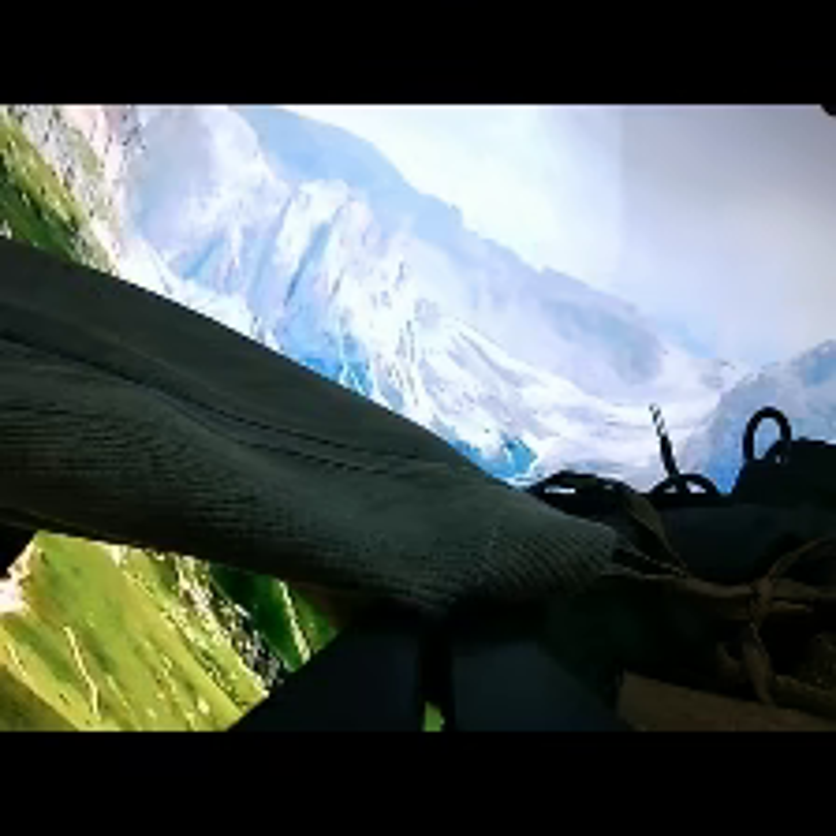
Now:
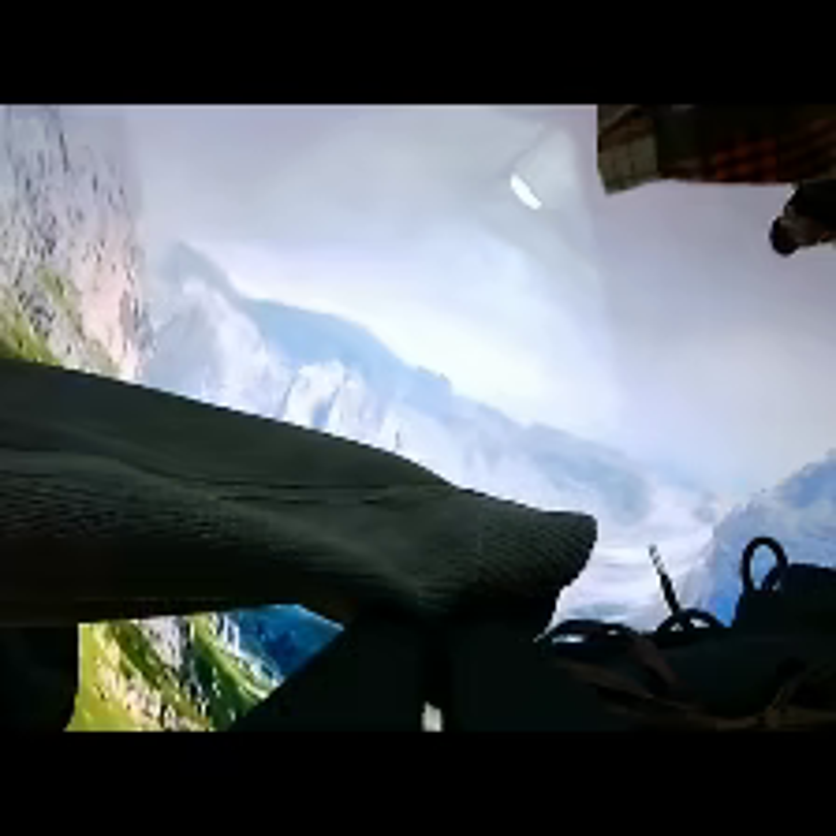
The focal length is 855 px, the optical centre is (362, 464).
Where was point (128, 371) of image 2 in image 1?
[113, 168]
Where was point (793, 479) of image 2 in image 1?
[808, 355]
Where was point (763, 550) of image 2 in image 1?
[768, 423]
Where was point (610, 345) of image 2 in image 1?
[640, 187]
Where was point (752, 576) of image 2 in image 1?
[755, 448]
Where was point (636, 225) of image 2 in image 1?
out of view
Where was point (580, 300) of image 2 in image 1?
[614, 133]
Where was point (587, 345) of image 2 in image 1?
[616, 185]
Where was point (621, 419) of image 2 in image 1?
[641, 271]
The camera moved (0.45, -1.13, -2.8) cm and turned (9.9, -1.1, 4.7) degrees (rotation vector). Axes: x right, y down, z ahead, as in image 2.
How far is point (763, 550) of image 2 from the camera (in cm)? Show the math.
In image 1: (768, 423)
Lens distortion: small
Without the rotation = (768, 423) rotated by (-9.9, 1.1, -4.7) degrees = (791, 537)
Shift in x = 791 - 763 = 28 px
Pixels from centre = 791 - 362 = 429 px
Depth = (focal length * move right - pixels from centre * move ahead) / shift = (855 * 0.45 - 429 * (-2.8)) / 28 = (384.75 - (-1201.2)) / 28 = 1585.95 / 28 = 56.6 cm
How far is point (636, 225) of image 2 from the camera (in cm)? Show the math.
In image 1: out of view, so can't triangulate
Estimated depth ≈ 59.6 cm
